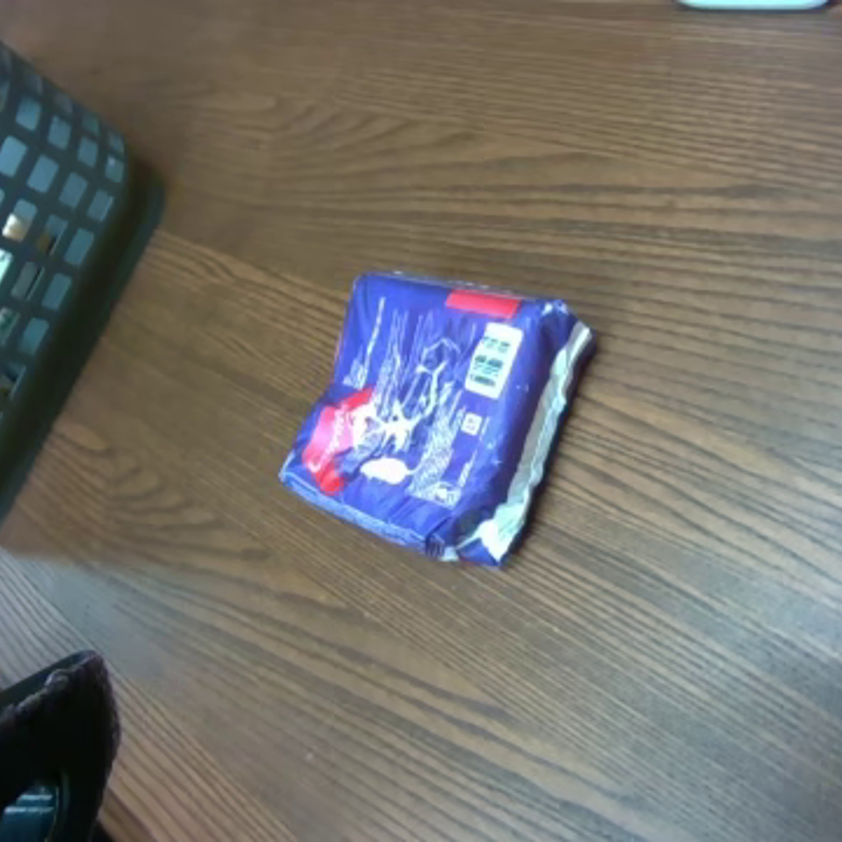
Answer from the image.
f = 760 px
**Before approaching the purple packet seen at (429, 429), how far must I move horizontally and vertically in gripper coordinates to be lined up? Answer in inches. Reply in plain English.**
To line the gripper up with the purple packet seen at (429, 429) in its own frame, it should move 1 in left and 3 in down.

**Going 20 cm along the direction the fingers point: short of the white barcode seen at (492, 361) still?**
yes

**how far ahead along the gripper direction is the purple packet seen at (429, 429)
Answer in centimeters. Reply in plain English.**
The remaining forward travel before the fingers are even with the purple packet seen at (429, 429) is 25 cm.

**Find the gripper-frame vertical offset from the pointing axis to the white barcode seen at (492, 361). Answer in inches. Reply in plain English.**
For the arm to point straight at the white barcode seen at (492, 361), its up/down shift in the gripper's own frame is 2 in down.

